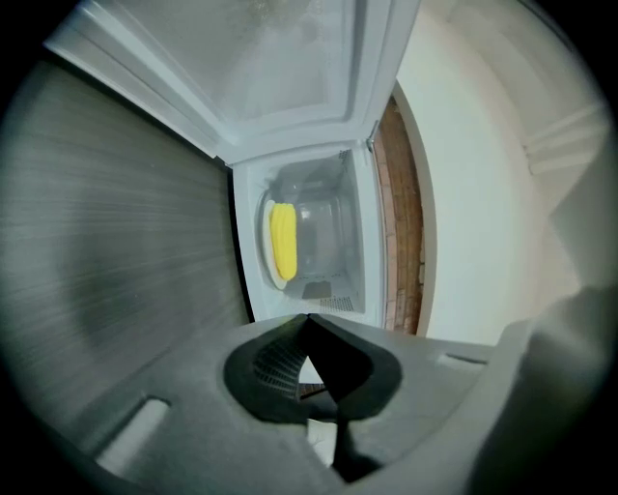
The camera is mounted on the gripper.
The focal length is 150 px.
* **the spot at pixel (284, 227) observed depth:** 0.26 metres
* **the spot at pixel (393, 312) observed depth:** 0.72 metres
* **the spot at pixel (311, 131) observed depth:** 0.16 metres
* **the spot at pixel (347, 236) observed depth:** 0.44 metres
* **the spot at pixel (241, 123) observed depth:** 0.13 metres
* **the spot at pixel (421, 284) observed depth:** 0.68 metres
